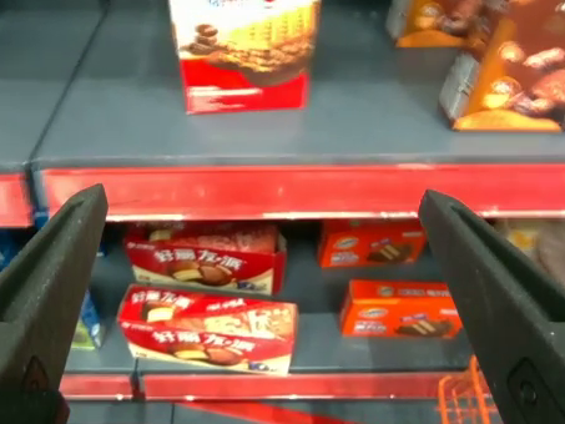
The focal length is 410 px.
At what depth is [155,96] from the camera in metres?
0.338

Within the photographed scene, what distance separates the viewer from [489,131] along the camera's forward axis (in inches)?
13.17

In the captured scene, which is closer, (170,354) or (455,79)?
(455,79)

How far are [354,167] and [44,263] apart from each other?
24.8 centimetres

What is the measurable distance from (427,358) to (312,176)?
459 mm

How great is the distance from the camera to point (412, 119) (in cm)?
34.0

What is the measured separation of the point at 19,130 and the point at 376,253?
22.61 inches

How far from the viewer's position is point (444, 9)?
15.93 inches

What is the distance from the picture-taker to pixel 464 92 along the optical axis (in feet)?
1.030

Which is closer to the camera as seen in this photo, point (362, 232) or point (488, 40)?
point (488, 40)

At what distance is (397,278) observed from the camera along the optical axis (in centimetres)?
72.2

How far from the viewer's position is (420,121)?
338 millimetres

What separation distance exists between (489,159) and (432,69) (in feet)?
0.428

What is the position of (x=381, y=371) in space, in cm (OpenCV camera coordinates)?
(14.3, 23.4, 61.7)

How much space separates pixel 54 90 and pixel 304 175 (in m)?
0.232

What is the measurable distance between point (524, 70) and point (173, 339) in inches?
18.61

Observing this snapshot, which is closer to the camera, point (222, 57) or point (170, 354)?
point (222, 57)

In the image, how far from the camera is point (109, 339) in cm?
59.0

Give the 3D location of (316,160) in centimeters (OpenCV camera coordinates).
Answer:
(2.3, -3.8, 30.0)

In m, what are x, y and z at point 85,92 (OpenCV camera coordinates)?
(-0.171, -0.103, 0.334)

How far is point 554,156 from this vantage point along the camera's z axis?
31.8 centimetres
